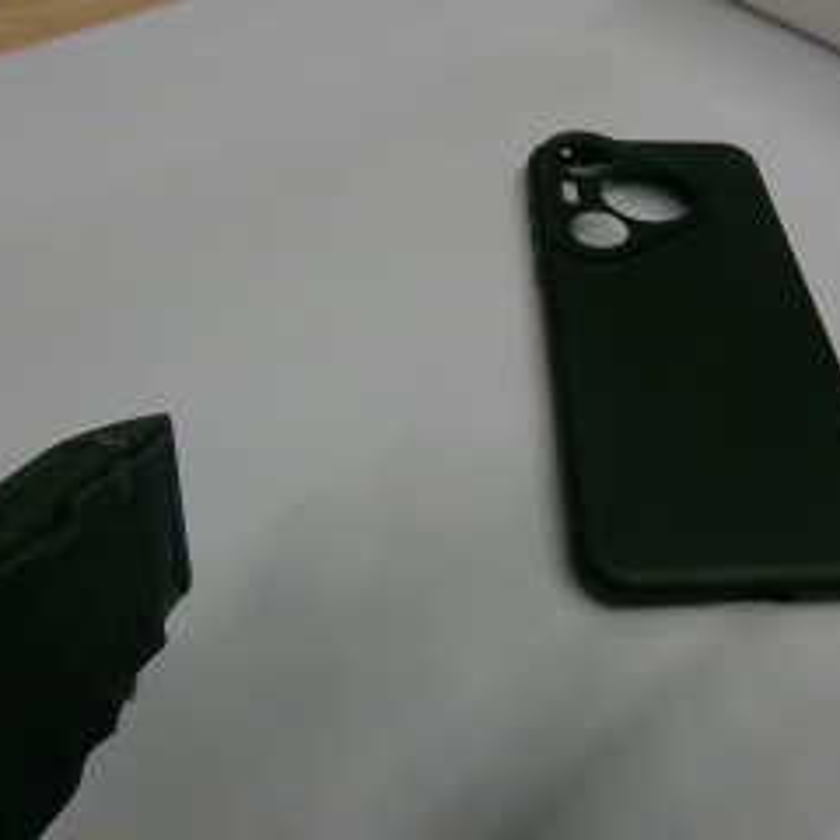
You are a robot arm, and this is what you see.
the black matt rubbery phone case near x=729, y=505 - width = 7.5 cm.
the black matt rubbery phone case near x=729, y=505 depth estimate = 17.1 cm.
